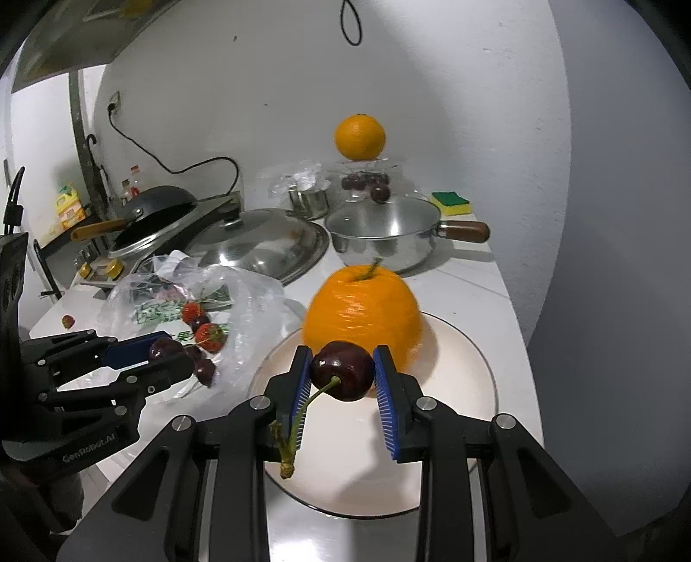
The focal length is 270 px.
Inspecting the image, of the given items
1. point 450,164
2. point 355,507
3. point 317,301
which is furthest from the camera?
point 450,164

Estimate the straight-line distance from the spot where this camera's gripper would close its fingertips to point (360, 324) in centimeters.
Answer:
3.8

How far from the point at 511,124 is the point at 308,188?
19.05 inches

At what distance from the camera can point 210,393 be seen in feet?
0.75

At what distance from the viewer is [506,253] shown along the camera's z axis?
598 mm

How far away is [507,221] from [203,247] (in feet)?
2.19

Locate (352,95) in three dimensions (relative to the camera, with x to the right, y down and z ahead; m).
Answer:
(0.023, -0.425, 0.497)

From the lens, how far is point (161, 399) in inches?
8.74

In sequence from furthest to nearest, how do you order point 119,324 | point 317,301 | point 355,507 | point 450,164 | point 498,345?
point 450,164 → point 119,324 → point 498,345 → point 317,301 → point 355,507

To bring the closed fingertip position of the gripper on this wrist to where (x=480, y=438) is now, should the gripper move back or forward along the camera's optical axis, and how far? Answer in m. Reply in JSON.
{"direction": "back", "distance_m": 0.066}

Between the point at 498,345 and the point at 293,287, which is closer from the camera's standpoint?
the point at 498,345

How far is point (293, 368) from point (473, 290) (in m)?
0.27

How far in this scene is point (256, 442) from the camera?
6.4 centimetres

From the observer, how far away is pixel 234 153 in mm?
649

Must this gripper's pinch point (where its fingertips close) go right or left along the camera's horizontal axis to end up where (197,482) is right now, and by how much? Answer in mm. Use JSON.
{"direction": "left", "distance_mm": 42}

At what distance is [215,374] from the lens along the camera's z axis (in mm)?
235

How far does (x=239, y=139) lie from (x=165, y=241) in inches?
14.62

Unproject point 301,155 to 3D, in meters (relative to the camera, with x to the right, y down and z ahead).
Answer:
(-0.103, -0.320, 0.614)

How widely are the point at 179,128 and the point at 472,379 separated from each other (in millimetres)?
958

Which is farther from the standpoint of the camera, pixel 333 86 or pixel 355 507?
pixel 333 86

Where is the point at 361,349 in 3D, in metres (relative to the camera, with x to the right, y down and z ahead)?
(0.009, 0.029, 0.113)

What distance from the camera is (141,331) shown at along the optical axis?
326 mm

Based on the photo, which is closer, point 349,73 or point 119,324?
point 119,324

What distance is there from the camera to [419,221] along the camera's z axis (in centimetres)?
36.5

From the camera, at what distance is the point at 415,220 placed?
0.37 metres

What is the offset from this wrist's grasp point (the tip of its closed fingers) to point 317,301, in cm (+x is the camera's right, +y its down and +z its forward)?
(-1.8, -2.4, 5.8)

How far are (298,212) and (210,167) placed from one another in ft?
1.23
